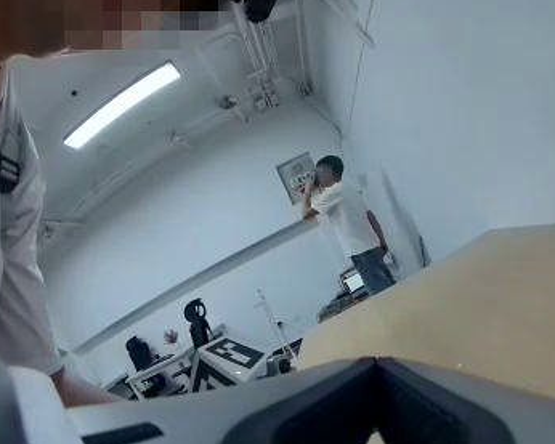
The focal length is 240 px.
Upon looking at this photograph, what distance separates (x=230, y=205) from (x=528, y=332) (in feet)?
10.441

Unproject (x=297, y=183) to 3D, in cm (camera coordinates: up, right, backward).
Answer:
(47.7, 23.5, -305.0)

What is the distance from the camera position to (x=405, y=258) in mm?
2504

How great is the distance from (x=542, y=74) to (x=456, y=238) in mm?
1091

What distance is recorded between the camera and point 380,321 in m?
0.628

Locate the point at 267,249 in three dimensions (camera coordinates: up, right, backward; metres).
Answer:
(-0.339, -0.136, -3.146)

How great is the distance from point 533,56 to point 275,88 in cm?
283.0

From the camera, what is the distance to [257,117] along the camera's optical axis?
3179mm

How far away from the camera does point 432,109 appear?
94.9cm

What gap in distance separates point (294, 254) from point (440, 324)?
267.1 centimetres

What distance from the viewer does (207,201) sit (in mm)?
3285

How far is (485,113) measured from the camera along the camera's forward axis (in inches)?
24.69

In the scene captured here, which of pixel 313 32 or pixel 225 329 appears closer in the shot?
pixel 313 32

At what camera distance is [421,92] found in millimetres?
974

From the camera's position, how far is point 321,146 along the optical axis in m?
2.995

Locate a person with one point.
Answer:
[337, 217]

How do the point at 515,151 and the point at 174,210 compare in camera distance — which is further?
the point at 174,210

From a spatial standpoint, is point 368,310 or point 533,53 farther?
point 368,310
